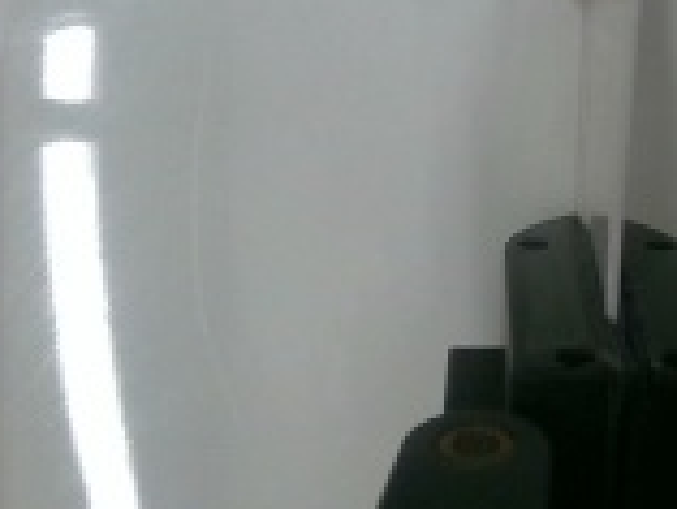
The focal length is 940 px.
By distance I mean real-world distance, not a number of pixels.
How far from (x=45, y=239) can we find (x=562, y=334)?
0.117 metres

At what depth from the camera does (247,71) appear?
172 millimetres

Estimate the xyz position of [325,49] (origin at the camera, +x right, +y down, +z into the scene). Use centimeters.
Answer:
(-0.2, -3.6, 17.0)

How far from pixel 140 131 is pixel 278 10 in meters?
0.033

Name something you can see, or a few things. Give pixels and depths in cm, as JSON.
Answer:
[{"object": "tray", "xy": [614, 88], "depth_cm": 16.1}]

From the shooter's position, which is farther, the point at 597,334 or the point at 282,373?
the point at 282,373

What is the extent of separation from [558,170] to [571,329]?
80mm

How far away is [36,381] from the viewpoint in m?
0.183

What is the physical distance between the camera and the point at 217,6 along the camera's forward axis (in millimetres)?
172

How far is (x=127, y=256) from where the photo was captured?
0.584 feet

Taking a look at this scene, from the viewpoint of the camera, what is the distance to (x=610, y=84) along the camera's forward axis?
0.531 ft

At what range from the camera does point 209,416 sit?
0.178 m

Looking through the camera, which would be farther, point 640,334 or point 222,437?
point 222,437

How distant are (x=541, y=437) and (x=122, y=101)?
12.1 cm

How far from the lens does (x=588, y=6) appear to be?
16.2 centimetres

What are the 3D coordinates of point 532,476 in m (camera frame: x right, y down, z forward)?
(0.015, 0.017, 0.072)

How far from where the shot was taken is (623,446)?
83 millimetres

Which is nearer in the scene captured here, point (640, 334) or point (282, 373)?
point (640, 334)
